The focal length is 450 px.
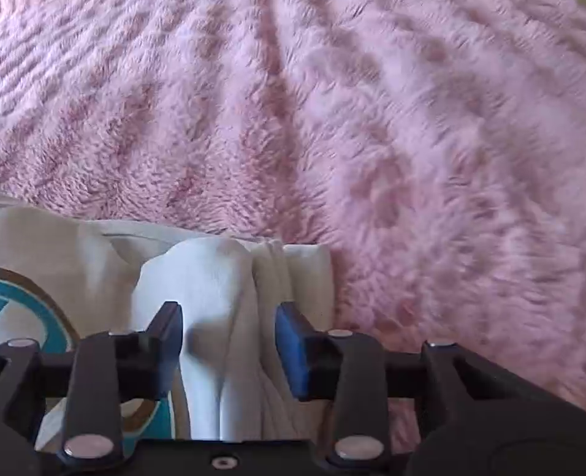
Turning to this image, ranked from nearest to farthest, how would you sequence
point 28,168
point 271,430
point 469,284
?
point 271,430 → point 469,284 → point 28,168

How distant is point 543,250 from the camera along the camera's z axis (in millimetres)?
172

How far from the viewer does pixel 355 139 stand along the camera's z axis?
26.3cm

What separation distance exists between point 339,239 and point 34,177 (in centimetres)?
28.4

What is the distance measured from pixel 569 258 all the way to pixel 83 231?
235 millimetres

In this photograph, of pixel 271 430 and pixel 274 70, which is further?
pixel 274 70

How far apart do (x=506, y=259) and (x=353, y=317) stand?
6.8cm

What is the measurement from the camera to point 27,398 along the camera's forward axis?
6.9 cm

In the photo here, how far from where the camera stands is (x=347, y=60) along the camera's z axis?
345 mm

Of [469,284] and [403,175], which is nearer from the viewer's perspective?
[469,284]

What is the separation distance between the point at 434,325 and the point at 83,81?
48.7 centimetres

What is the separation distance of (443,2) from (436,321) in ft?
1.171

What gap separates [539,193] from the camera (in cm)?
19.4

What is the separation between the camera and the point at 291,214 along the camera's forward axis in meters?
0.242

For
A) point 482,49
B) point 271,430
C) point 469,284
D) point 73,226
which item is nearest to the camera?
point 271,430

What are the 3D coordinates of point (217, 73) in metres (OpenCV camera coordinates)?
(-0.070, -0.158, 0.415)

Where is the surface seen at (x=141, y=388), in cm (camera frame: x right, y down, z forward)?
(-3.2, 3.3, 9.1)

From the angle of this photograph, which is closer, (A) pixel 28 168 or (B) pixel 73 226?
(B) pixel 73 226

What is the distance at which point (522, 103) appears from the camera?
24.7 cm

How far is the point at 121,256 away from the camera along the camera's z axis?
21.7 cm

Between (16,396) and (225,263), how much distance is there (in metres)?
0.102

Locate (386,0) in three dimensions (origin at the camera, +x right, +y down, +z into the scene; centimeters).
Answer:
(10.8, -24.8, 43.4)

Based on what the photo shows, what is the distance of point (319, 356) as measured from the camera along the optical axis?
9.8 cm
